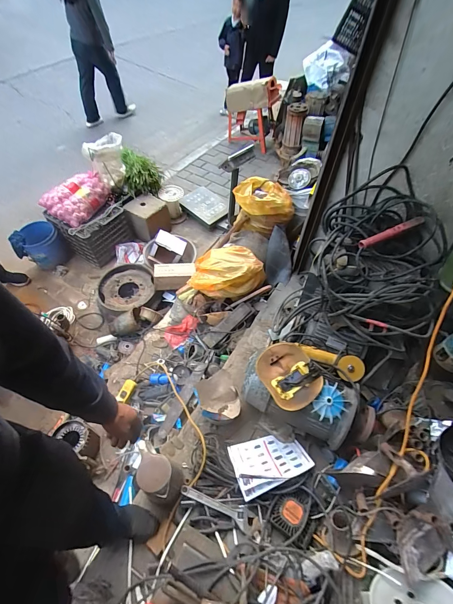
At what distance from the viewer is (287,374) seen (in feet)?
3.869

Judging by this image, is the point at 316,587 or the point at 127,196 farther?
the point at 127,196

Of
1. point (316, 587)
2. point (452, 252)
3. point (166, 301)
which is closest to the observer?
point (316, 587)

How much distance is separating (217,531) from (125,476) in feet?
1.647

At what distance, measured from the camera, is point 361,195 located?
1321 mm

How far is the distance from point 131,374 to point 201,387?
1.636 ft

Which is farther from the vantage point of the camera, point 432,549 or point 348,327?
point 348,327

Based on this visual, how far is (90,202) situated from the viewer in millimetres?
2408

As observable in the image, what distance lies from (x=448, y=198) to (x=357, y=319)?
59.0 cm

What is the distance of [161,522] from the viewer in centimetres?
111.0

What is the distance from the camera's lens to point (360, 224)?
1289mm

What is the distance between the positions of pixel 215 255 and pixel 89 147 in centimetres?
150.9

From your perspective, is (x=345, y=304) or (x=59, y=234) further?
(x=59, y=234)

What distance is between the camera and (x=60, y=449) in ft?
2.151

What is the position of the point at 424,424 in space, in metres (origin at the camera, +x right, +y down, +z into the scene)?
(0.752, 0.468, 1.140)

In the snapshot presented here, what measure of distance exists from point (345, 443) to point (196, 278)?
108.8 cm

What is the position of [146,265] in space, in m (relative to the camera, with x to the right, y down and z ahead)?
(-0.623, -0.283, 2.321)

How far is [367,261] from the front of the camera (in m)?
1.337

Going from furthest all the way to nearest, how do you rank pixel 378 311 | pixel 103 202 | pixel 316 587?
pixel 103 202 > pixel 378 311 > pixel 316 587

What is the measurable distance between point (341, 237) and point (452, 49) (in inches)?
25.17

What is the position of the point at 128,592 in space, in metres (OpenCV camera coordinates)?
(-0.329, 0.977, 1.009)

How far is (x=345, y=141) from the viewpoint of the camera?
1.243 metres

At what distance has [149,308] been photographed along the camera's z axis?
1990 millimetres
